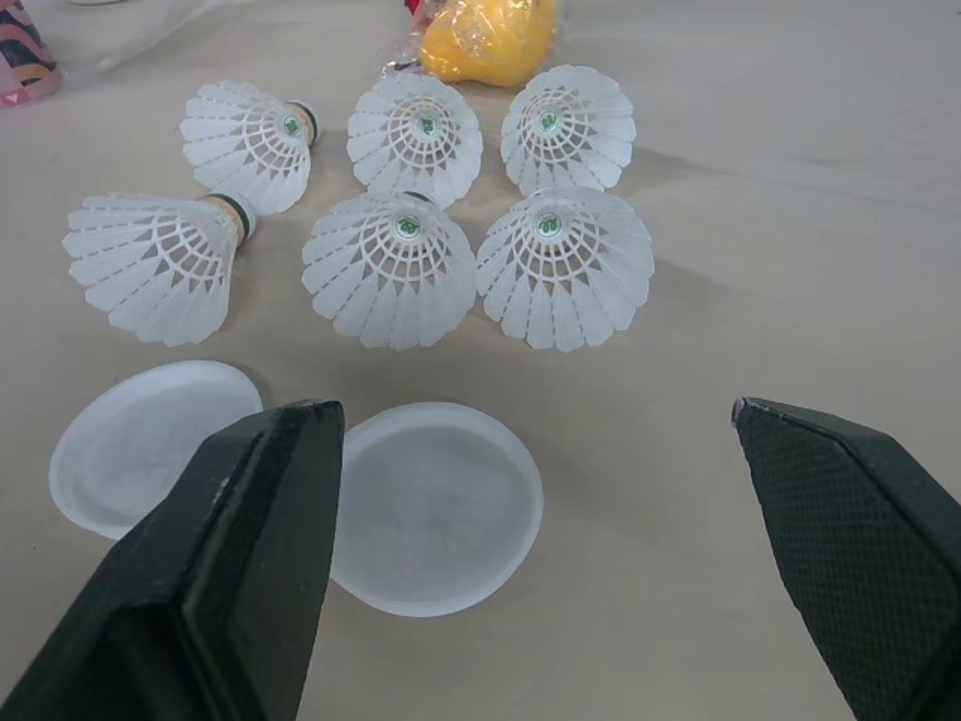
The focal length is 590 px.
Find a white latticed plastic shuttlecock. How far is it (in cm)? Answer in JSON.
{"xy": [392, 266], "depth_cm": 23.6}
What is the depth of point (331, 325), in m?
0.231
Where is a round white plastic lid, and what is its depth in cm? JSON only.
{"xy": [125, 451], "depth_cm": 19.4}
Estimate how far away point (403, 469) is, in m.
0.181
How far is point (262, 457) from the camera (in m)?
0.068
